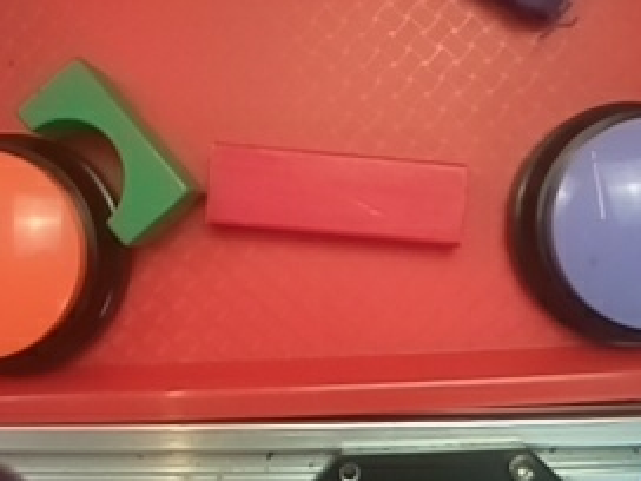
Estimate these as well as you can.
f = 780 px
### Tell me how far into the scene the spot at <36, 145> sits, measured from the camera. In centimetres, please. Leave out the unit.
26.8

### Tell me how far into the scene the spot at <427, 220> sits, measured from the camera. In centimetres, please. Leave out the unit.
27.2

### Tell me how far into the scene the spot at <258, 161> sits, measured from the camera. In centimetres, please. Leave out the unit.
27.5

### Tell me how far into the scene the spot at <474, 392> sits, measured from the camera. In centimetres, please. Leave out the unit.
27.2

### Tell me how far into the scene the spot at <519, 345> sits, measured from the camera. In centimetres, please. Leave out the unit.
28.2

